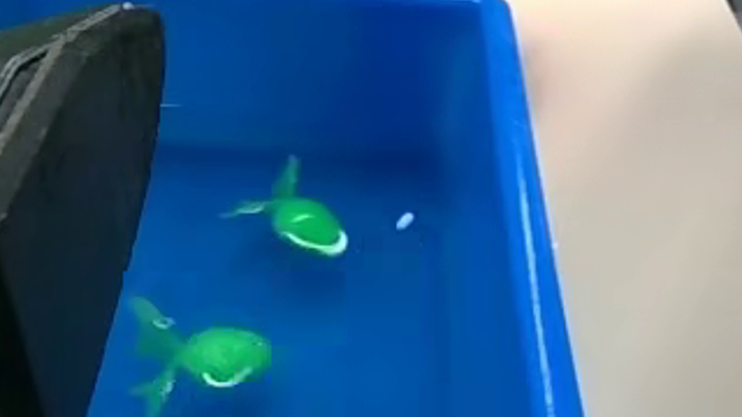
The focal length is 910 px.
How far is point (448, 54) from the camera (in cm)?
29.3
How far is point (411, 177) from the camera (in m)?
0.31
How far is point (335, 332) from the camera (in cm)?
25.4
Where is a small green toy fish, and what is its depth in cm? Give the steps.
Pixel: (221, 357)
Endpoints: (158, 359), (270, 359)
Span in pixels = 270 - 158 = 112 px
Actual span: about 2.9 cm
Depth = focal length * actual span / span in pixels = 910 * 2.9 / 112 = 23.6 cm
